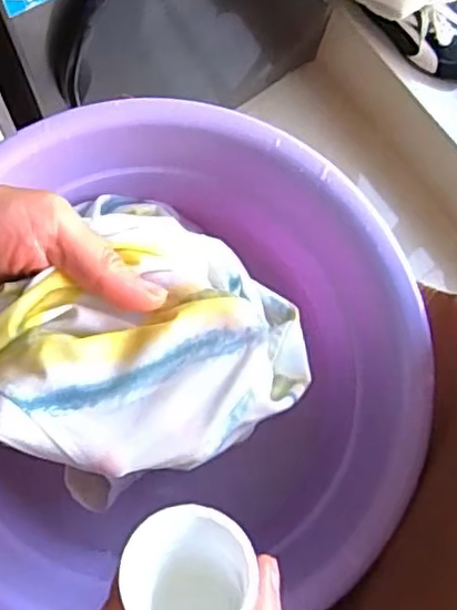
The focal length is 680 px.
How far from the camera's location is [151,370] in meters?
0.293

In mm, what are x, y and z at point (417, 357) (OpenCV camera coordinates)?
(110, 30, 419)

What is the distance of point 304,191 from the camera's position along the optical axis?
0.450m

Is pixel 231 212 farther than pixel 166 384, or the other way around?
pixel 231 212

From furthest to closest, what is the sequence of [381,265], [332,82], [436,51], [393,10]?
1. [332,82]
2. [436,51]
3. [393,10]
4. [381,265]

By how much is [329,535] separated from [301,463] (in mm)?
83

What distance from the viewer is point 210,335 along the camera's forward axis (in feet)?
0.984

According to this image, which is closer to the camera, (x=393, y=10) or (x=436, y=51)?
(x=393, y=10)

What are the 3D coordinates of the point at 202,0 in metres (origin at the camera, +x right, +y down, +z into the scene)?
(-0.050, -0.595, 1.292)

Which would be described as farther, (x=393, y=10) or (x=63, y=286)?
(x=393, y=10)

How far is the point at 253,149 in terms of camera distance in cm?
44.7

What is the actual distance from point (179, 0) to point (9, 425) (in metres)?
1.199

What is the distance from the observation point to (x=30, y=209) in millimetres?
284

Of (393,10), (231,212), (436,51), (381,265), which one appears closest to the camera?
(381,265)

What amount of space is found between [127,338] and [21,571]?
0.187m

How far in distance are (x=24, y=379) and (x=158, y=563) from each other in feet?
0.297

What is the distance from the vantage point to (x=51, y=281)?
0.296m

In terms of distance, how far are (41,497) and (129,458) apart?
0.687 feet

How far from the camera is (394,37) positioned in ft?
4.182

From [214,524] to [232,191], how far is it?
28.2 cm

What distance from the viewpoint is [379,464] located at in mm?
411

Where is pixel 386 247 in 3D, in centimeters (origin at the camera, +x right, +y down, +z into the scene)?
(9.6, -3.6, 43.0)

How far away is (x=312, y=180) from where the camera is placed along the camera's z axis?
0.441 metres
